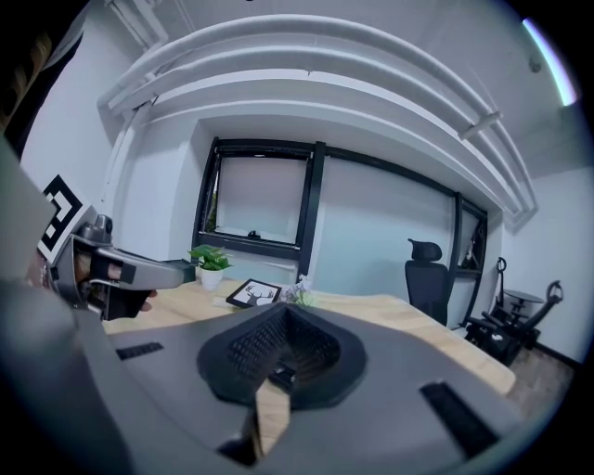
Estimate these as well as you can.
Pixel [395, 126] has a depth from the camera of 30 inches.
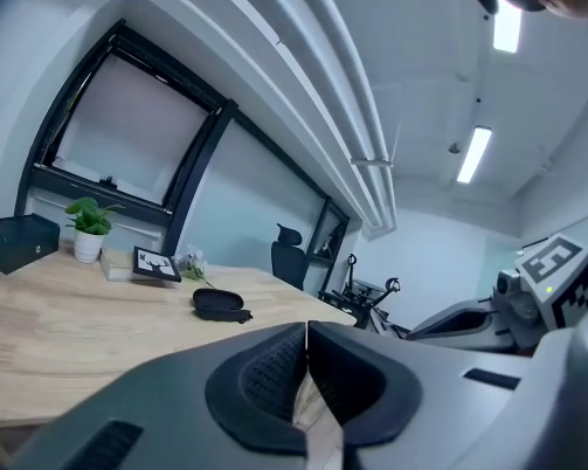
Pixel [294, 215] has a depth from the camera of 82 inches.
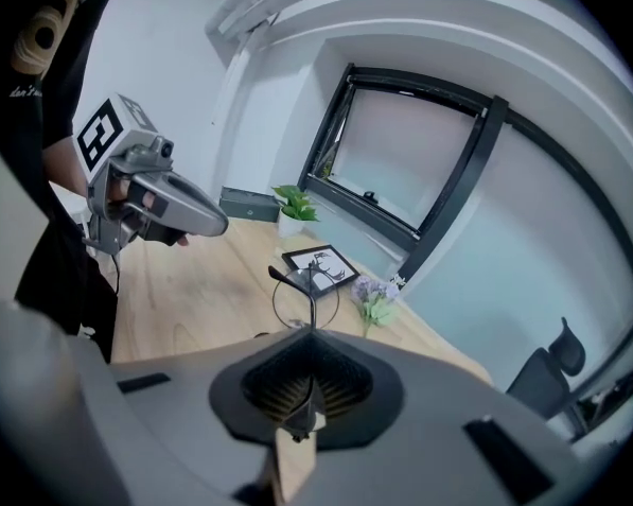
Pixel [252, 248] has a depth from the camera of 19 inches.
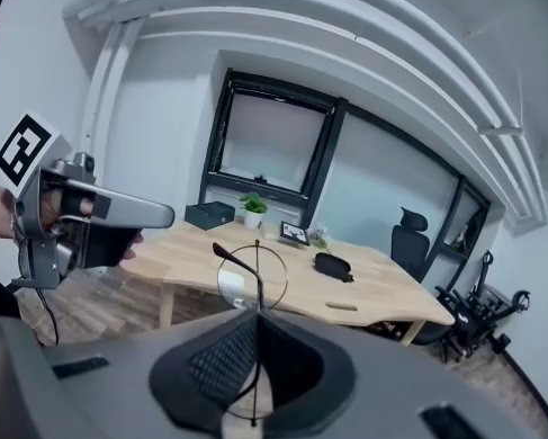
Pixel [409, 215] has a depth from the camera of 49 inches.
